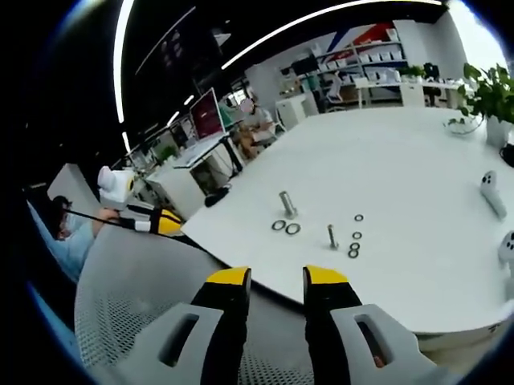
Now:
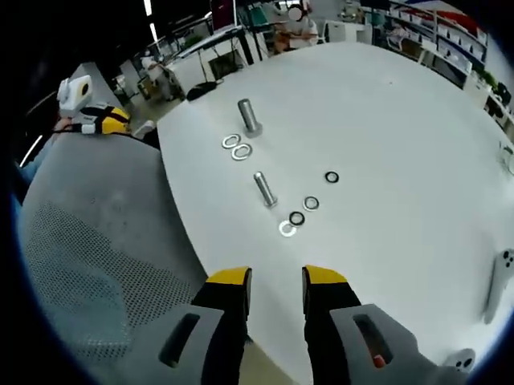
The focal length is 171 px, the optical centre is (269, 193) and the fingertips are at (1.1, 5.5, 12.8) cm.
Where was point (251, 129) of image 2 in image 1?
[291, 212]
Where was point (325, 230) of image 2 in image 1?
[375, 256]
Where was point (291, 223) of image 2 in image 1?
[351, 257]
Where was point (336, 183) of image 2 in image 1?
[363, 220]
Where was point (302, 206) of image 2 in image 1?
[353, 240]
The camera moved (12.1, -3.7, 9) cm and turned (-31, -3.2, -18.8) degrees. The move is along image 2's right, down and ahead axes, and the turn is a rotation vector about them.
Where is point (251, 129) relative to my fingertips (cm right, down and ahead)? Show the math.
Same point in image 1: (291, 212)
Lens distortion: small
With the camera's turn undone = (291, 212) rotated by (31, 3.2, 18.8) degrees = (311, 125)
Shift in x = 311 - 251 = 60 px
Pixels from centre = 311 - 269 = 42 px
Depth = (focal length · move right - pixels from centre · move ahead) / shift = (171 · 12.1 - 42 · 9) / 60 = (2069.1 - 378) / 60 = 1691.1 / 60 = 28.2 cm
Right of the camera ≈ -3.1 cm
Down from the camera ≈ -11.2 cm
From the fingertips = (right, down, depth) - fingertips = (-3.1, -11.2, 28.2) - (1.1, 5.5, 12.8) = (-4.2, -16.7, 15.4) cm
Between the fingers? no
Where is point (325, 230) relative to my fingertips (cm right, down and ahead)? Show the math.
Same point in image 1: (375, 256)
Lens distortion: too large to triangulate
Depth by eye ≈ 17.8 cm
Right of the camera ≈ 6.2 cm
Down from the camera ≈ 4.1 cm
From the fingertips = (right, down, depth) - fingertips = (6.2, 4.1, 17.8) - (1.1, 5.5, 12.8) = (5.1, -1.4, 5.0) cm
Between the fingers? no
